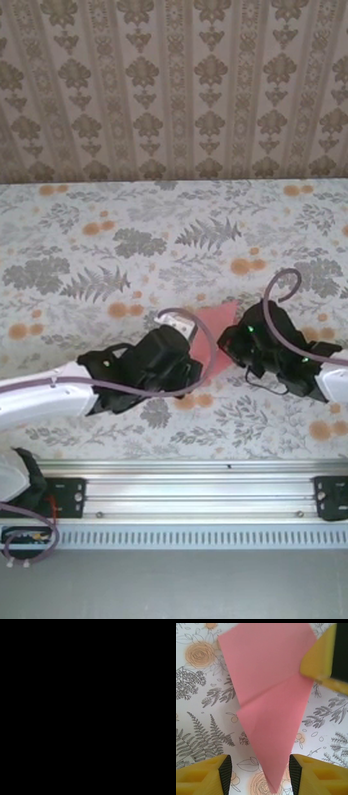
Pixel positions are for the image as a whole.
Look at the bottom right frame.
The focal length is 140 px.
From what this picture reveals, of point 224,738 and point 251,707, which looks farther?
point 224,738

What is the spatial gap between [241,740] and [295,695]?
8.9 cm

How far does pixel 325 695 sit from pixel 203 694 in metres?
0.17

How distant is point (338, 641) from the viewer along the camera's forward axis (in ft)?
0.28

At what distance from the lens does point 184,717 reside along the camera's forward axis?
0.555ft

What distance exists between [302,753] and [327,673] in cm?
12.6

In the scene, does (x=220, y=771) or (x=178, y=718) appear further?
(x=178, y=718)

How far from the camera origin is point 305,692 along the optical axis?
0.13m

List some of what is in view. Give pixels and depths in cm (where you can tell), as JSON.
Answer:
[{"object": "flowered table", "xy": [178, 713], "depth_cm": 16.9}, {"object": "paper plane", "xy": [271, 713]}]

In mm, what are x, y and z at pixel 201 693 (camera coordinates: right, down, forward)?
(-79, -20, 180)

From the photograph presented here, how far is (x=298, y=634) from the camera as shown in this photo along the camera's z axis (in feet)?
0.45

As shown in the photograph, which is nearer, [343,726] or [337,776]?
[337,776]

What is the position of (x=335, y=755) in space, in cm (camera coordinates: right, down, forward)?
(9.9, 6.3, 18.9)

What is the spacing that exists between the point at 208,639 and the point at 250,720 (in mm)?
149

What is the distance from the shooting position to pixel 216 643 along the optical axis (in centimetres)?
20.1

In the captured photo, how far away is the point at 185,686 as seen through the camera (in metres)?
0.18

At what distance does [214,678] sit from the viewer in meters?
0.19

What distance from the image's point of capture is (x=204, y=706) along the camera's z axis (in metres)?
0.18
